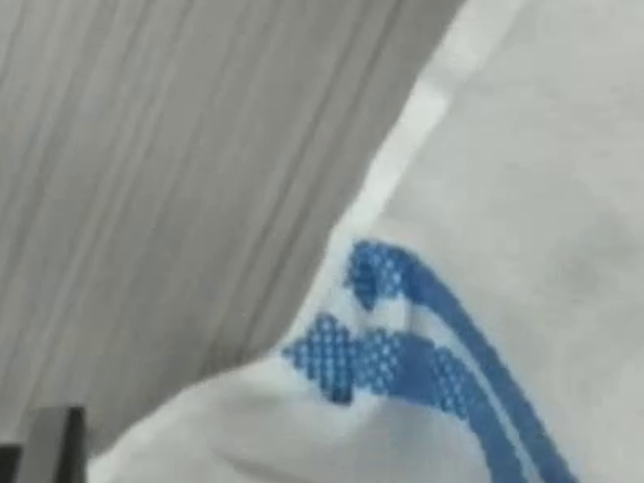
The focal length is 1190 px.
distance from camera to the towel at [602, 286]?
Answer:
Approximately 17.8 cm.
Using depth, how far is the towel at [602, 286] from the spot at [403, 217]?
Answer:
Approximately 3.1 cm.
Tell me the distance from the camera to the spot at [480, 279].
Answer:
Approximately 18.3 cm.
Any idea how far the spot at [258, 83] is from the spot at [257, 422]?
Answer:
Approximately 5.6 cm.
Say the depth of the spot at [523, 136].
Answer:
Approximately 18.3 cm.
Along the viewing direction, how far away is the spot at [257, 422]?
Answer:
Approximately 19.7 cm.
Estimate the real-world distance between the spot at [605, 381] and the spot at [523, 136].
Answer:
Approximately 3.8 cm.
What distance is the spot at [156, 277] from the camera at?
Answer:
Approximately 20.0 cm.
